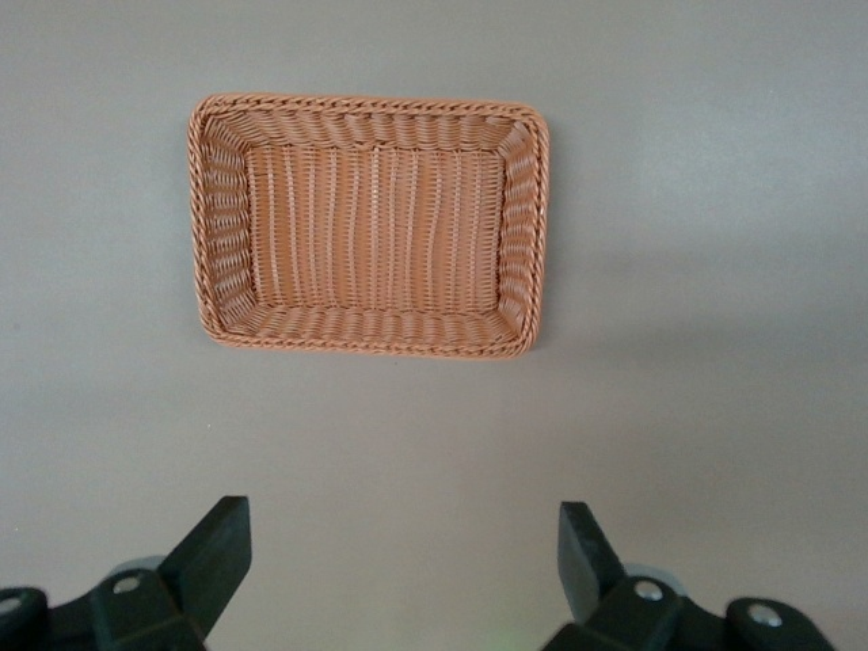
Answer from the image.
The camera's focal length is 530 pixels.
With the gripper opened to 110 millimeters, will the brown wicker basket fit between the fingers?
1) Yes
2) No

2) No

Estimate the distance from the camera to the brown wicker basket.
1) 1241 millimeters
2) 573 millimeters
3) 265 millimeters
4) 122 millimeters

2) 573 millimeters

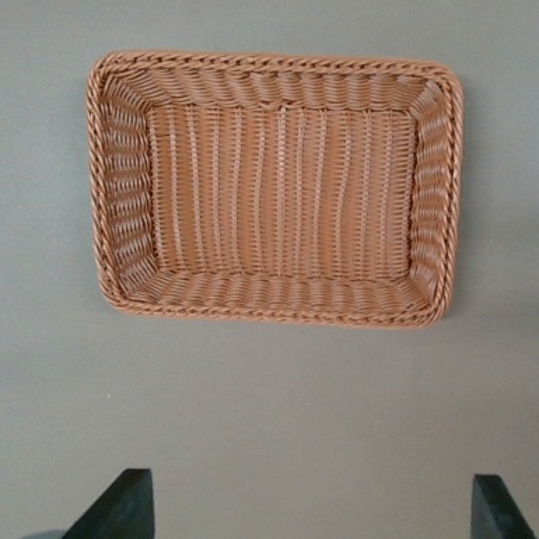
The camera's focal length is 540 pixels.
With the gripper opened to 600 millimeters, will the basket fit between the fingers?
1) Yes
2) No

1) Yes

Estimate the distance from the camera to the basket.
1) 145 millimeters
2) 1125 millimeters
3) 568 millimeters
4) 287 millimeters

3) 568 millimeters

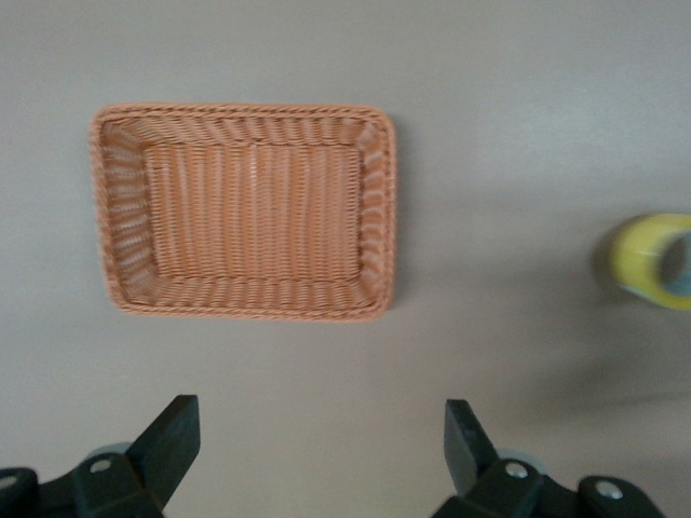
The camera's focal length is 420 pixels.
Estimate the distance from the camera to the brown wicker basket.
1) 543 millimeters
2) 1056 millimeters

1) 543 millimeters

